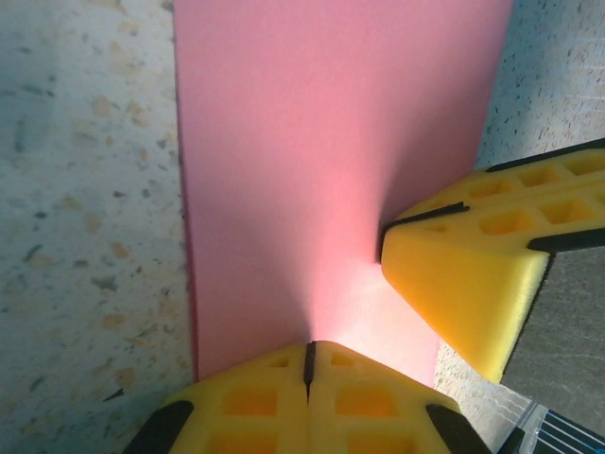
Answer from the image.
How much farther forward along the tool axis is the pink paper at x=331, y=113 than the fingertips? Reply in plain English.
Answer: Projected onto the approach axis, the distance from the fingertips to the pink paper at x=331, y=113 comes to 1.0 cm.
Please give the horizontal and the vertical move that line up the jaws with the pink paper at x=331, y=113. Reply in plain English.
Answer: The end effector points straight at the pink paper at x=331, y=113 after shifting 0.4 cm to the right and 5.9 cm up.
